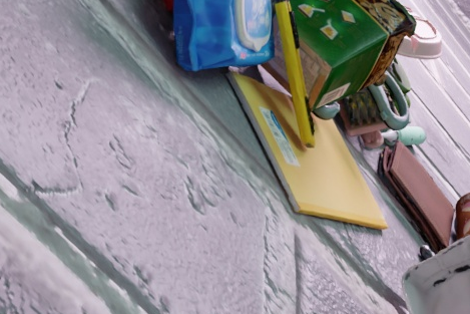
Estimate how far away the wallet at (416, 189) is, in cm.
108.0
